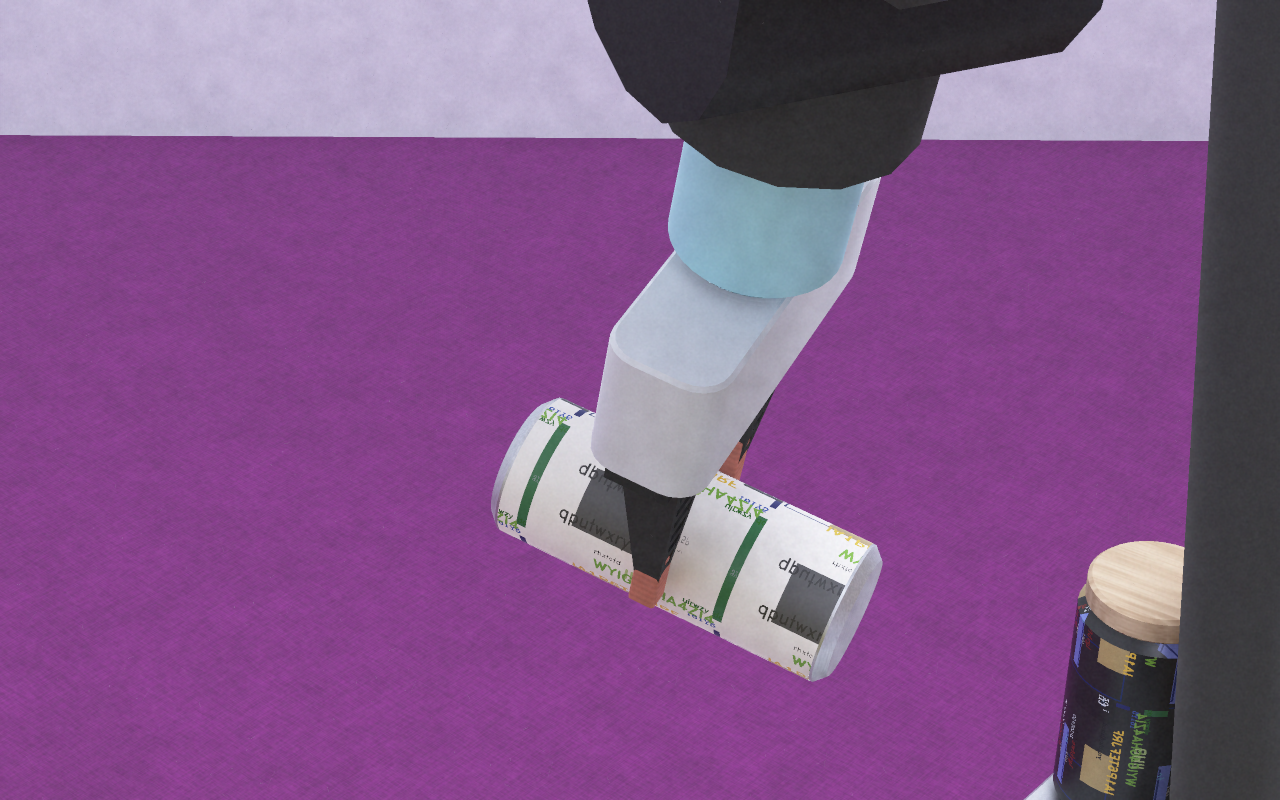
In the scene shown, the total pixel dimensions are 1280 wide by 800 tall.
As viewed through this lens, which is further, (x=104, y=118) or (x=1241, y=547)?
(x=104, y=118)

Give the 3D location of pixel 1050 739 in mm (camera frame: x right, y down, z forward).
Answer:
(428, 354, 2384)

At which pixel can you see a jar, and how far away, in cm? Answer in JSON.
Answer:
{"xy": [1122, 677], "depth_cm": 116.0}

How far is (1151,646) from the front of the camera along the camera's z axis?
3.766 feet

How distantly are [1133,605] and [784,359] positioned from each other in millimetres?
476

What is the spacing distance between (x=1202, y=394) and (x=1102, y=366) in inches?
103.57

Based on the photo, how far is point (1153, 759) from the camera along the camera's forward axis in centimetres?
118.0

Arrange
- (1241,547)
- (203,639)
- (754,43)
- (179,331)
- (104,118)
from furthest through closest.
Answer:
1. (104,118)
2. (179,331)
3. (203,639)
4. (754,43)
5. (1241,547)

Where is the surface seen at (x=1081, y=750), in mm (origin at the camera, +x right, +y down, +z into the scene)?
(232, 184, 1200)

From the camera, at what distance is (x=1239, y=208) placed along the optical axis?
0.425m

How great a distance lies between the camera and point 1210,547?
45.8 cm

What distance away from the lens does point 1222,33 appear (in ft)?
1.398

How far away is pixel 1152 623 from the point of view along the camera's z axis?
1140 mm

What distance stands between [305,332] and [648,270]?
50.0cm

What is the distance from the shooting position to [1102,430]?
2901 mm

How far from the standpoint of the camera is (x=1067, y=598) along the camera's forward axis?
2595mm

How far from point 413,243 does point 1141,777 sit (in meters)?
2.242

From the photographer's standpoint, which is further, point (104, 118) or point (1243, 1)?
point (104, 118)
